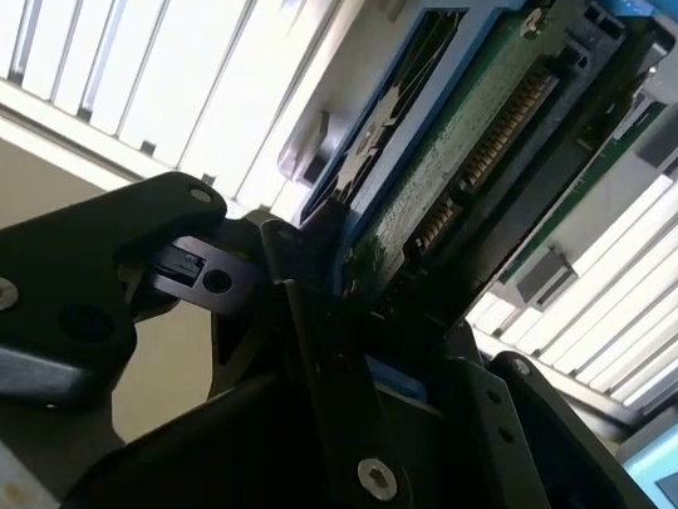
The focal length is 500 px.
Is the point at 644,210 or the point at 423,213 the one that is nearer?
the point at 423,213

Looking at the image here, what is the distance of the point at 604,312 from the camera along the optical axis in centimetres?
36.5

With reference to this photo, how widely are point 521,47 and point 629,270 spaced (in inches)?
11.94

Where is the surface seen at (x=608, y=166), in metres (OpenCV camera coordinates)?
(0.153, -0.050, 0.281)

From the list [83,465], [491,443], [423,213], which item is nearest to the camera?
[83,465]

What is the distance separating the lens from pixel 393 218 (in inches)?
4.55

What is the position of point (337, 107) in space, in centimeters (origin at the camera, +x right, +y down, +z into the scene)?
(-0.1, -8.5, 28.9)

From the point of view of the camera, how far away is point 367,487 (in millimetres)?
64

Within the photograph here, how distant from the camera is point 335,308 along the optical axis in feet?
0.32

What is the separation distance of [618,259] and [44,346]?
361 mm

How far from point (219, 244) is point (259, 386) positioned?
0.04 meters

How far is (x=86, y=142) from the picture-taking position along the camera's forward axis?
32.0cm

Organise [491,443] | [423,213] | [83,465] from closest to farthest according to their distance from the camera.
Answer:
[83,465], [491,443], [423,213]

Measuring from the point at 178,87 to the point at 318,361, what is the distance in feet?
0.86

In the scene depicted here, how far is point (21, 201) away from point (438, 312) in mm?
339

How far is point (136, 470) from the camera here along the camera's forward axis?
60 mm

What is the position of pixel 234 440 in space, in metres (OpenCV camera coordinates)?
(-0.015, 0.026, 0.070)

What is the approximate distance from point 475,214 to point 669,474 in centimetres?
42.3

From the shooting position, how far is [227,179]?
12.80 inches

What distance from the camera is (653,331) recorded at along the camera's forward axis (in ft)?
1.22

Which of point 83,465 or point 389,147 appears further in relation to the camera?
point 389,147

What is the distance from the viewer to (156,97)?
300mm

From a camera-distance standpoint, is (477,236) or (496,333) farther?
(496,333)
